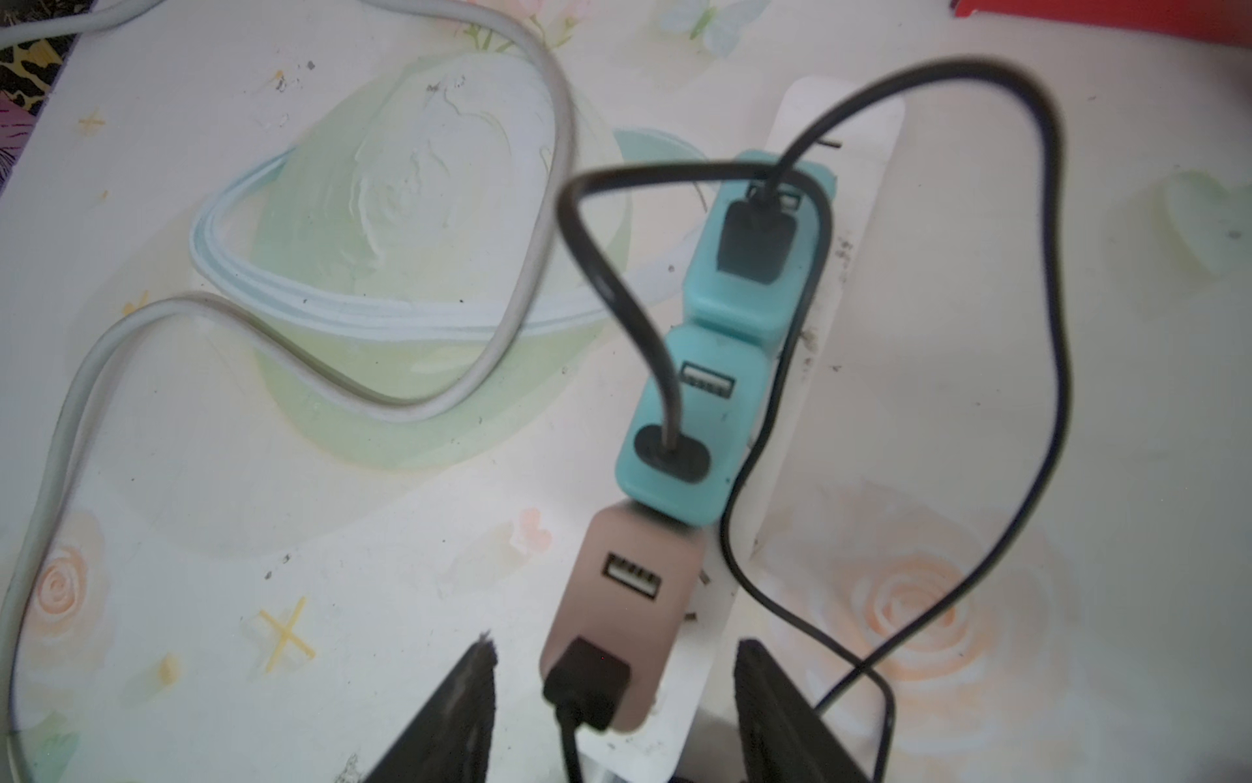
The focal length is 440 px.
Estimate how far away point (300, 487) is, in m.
0.20
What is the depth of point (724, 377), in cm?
9.9
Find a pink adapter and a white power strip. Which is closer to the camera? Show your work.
Pink adapter: pixel (630, 575), depth ≈ 9.6 cm
White power strip: pixel (862, 203), depth ≈ 15.4 cm
Compare the depths: 9.6 < 15.4
Answer: pink adapter
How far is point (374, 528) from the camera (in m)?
0.19
